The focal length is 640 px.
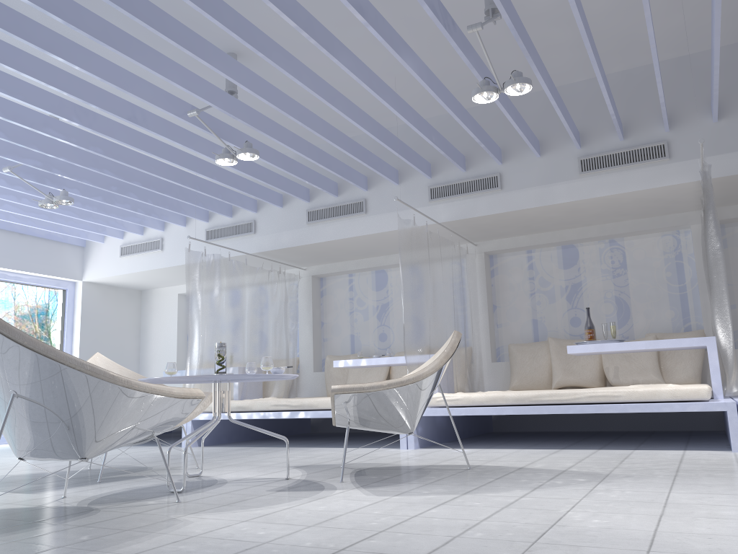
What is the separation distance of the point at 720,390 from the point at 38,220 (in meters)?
7.15

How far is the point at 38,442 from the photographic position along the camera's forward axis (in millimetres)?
2467

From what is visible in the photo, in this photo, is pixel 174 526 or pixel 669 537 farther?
pixel 174 526

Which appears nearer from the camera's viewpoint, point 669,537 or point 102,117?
point 669,537

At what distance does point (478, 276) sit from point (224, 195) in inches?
111

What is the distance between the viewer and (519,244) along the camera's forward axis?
671 centimetres

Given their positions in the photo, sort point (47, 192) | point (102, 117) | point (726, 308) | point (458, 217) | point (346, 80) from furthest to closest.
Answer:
point (47, 192)
point (458, 217)
point (346, 80)
point (102, 117)
point (726, 308)

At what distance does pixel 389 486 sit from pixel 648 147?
3830 mm

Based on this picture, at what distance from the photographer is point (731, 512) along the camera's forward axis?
2086mm

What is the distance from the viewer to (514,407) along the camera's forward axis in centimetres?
450

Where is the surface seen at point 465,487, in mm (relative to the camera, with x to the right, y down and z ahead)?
(427, 928, 2814)

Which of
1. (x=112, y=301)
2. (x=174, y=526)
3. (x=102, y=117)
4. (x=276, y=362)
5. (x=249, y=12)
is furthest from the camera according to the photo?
(x=112, y=301)

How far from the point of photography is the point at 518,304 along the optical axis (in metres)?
6.83

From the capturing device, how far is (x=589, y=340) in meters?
5.26

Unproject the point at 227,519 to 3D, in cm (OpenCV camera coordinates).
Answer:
(-51, 86, 228)

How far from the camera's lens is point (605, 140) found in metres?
5.48

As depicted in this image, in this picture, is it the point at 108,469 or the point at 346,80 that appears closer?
the point at 108,469

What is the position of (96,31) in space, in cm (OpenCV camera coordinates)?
(-155, -140, 364)

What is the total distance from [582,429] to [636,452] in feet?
7.19

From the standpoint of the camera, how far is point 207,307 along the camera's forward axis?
20.7 feet

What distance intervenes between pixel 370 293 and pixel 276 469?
13.2 ft

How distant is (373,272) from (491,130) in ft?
7.98

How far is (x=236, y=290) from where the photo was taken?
6.69 metres
